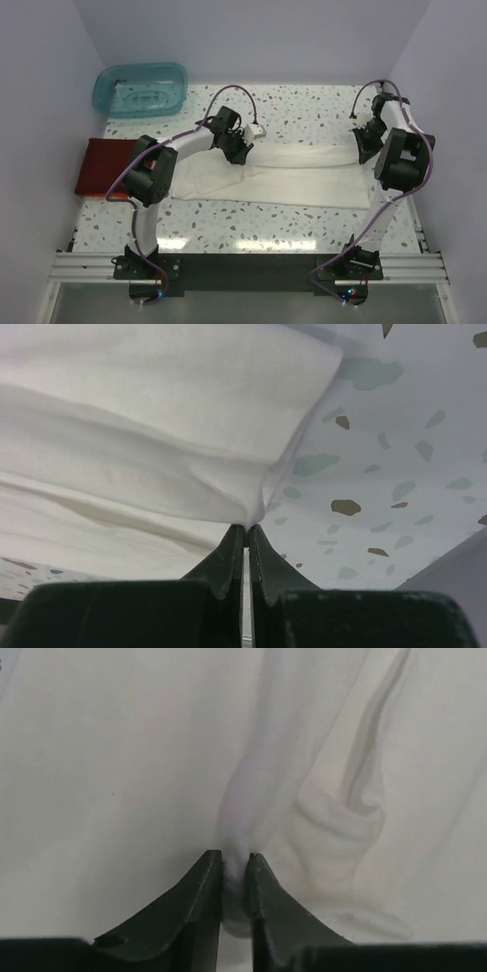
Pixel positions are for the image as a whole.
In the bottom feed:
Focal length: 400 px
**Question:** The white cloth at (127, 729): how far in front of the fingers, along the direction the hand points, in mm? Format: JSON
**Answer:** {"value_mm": 35}

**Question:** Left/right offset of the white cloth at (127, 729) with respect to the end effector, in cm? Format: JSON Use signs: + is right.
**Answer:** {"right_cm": -3.9}

